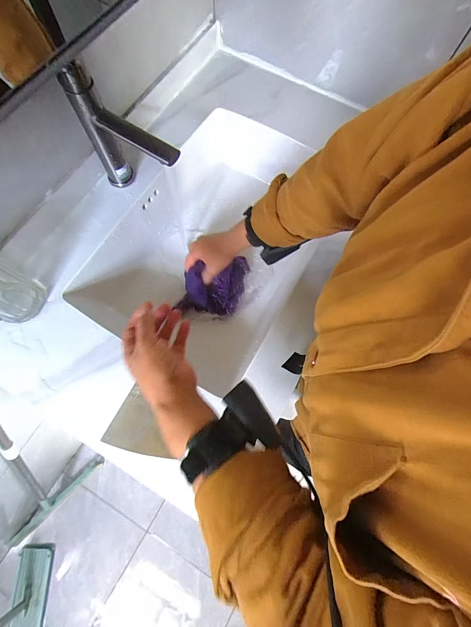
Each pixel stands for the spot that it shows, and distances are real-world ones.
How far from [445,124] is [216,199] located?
1.742ft

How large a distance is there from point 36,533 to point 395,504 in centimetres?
137.6

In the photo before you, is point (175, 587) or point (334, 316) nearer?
point (334, 316)

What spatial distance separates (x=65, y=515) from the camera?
1066 millimetres

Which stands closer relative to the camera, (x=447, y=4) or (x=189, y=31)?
(x=447, y=4)

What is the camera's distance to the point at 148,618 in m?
1.01

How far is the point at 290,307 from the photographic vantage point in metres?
0.47

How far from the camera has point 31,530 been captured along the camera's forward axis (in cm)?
103.4

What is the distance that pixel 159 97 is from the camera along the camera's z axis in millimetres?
561

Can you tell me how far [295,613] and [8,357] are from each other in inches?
18.90

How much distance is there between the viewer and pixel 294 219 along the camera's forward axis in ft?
1.27

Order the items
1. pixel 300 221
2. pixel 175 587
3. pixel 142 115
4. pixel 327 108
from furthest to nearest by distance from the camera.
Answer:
pixel 175 587, pixel 327 108, pixel 142 115, pixel 300 221

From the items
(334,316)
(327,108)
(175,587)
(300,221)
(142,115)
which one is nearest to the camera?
(334,316)

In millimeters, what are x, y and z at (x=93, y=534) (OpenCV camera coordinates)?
(-533, 828, 1070)

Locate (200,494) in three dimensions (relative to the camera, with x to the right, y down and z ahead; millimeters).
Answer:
(-29, 151, 238)

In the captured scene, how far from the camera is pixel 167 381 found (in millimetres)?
289

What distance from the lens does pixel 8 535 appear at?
3.321 ft

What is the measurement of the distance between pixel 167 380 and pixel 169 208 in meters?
0.44

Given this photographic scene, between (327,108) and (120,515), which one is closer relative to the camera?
(327,108)

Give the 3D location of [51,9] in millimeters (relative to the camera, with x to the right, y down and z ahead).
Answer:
(-496, -821, 771)

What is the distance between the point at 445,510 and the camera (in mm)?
122

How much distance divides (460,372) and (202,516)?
213 millimetres
